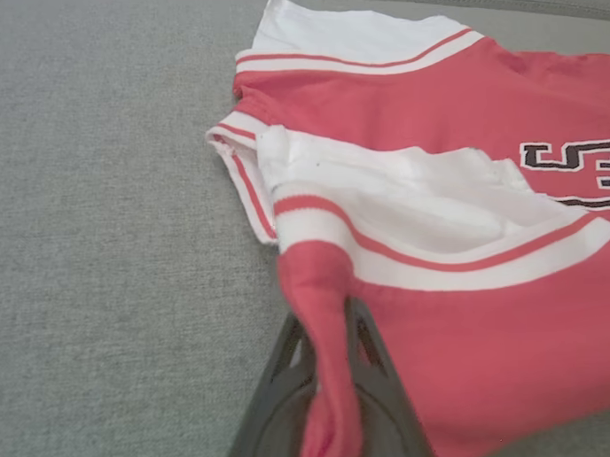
I'm trying to figure out how much farther back the point at (x=596, y=386) is than the point at (x=363, y=418). Any idea in centimetres? -> Approx. 5.8 cm.
I'm trying to figure out how much farther back the point at (x=340, y=18) is than the point at (x=82, y=81). Any idea in centimetres? -> Approx. 6.5 cm.
How far does the camera sit from the point at (x=272, y=182) in centimetres? -> Approx. 17.7 cm.
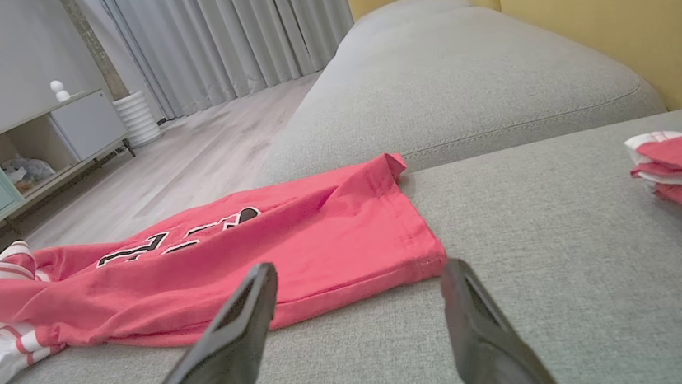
I'm trying to figure out how much farther back the point at (x=224, y=139) is than the point at (x=394, y=144). Any idea in centimetres? -> Approx. 197.2 cm.
I'm trying to figure out how much farther back the point at (x=213, y=68) is than the point at (x=1, y=173). Any idea in centimetres? -> Approx. 173.3 cm.
How far does the camera sit from the point at (x=212, y=192) in centimetres? -> Approx. 171.6 cm.
